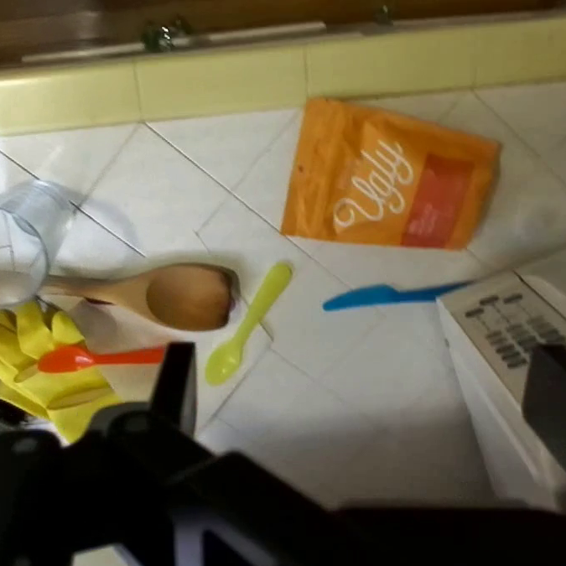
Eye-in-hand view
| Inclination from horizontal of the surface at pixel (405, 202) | 11° |
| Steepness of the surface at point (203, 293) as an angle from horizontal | 23° |
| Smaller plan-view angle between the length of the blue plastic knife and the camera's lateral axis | 5° |
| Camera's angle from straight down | 25° |
